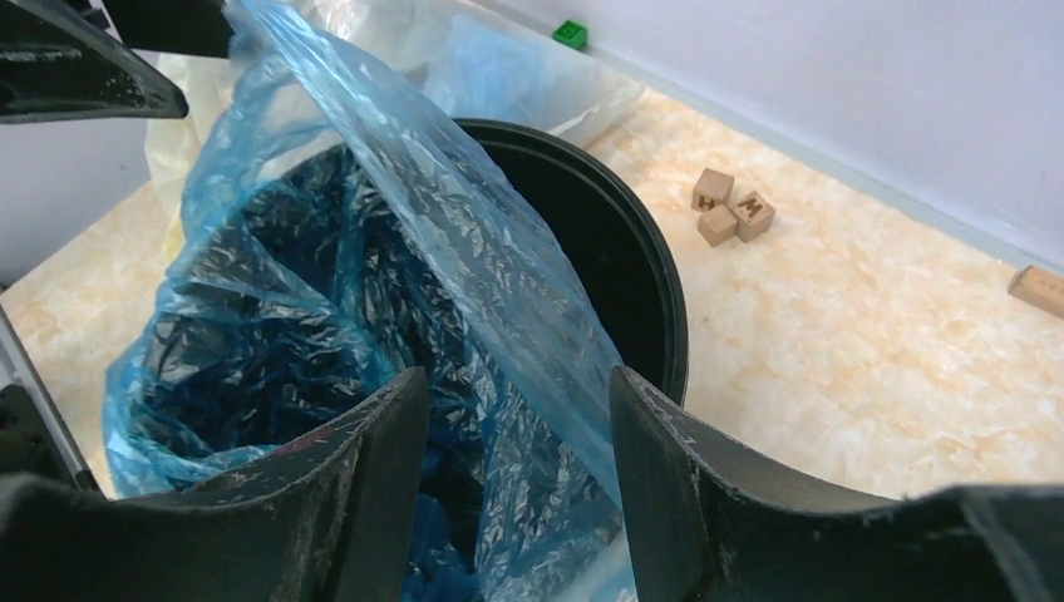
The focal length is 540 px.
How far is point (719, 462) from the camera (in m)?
0.08
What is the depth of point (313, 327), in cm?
27.2
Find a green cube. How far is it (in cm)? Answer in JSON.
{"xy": [570, 28], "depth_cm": 69.2}
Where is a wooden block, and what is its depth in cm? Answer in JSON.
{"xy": [714, 184], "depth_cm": 52.0}
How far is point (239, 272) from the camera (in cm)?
25.8
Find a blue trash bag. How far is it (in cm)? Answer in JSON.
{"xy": [370, 264], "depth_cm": 31.6}
